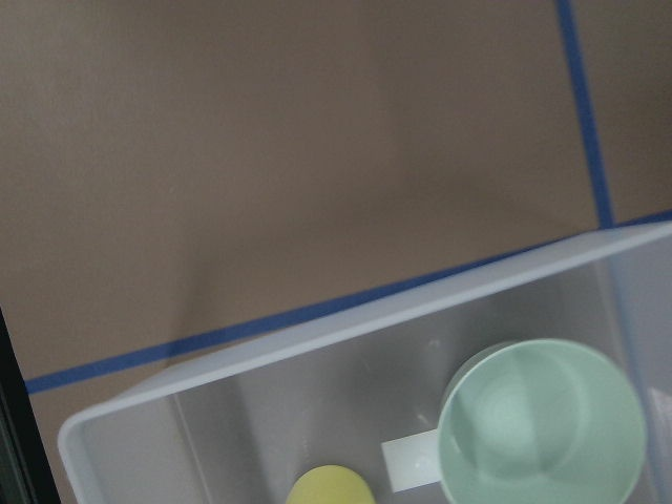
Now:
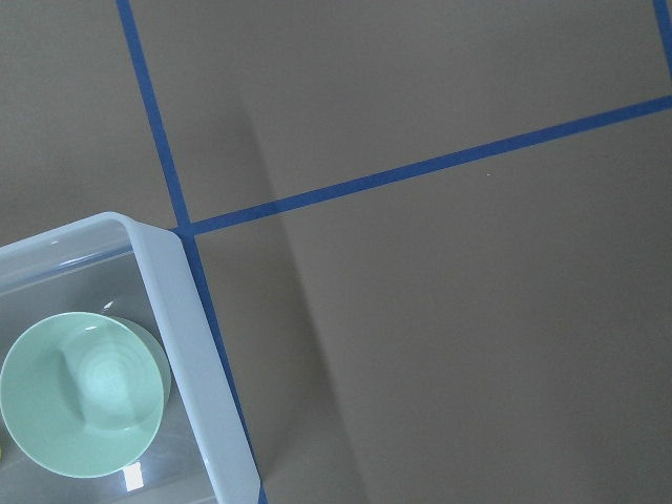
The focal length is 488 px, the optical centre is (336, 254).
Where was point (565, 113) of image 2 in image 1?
out of view
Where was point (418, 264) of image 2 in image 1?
out of view
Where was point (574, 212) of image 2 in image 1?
out of view
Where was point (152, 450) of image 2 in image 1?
out of view
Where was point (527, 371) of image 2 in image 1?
out of view
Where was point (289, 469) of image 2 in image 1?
out of view
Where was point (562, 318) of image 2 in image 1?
out of view
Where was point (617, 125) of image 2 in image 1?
out of view
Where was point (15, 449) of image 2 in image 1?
out of view
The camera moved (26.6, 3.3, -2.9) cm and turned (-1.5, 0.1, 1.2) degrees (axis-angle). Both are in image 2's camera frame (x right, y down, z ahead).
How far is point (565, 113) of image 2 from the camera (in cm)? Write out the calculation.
Same point in image 1: out of view, so can't triangulate
Estimated depth ≈ 37.5 cm
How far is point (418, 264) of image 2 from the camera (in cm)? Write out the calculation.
Same point in image 1: out of view, so can't triangulate
Estimated depth ≈ 38.2 cm
